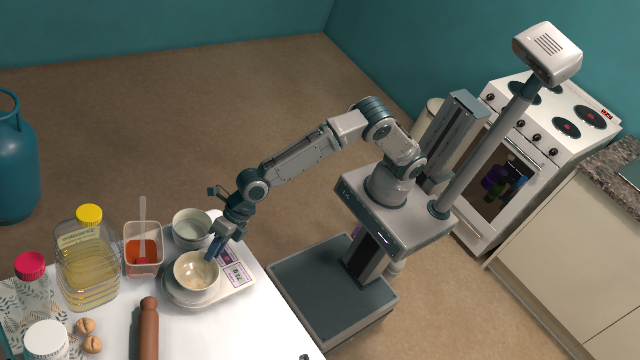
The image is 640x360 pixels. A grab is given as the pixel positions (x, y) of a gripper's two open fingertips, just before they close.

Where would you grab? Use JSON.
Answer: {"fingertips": [[122, 268], [160, 267]]}

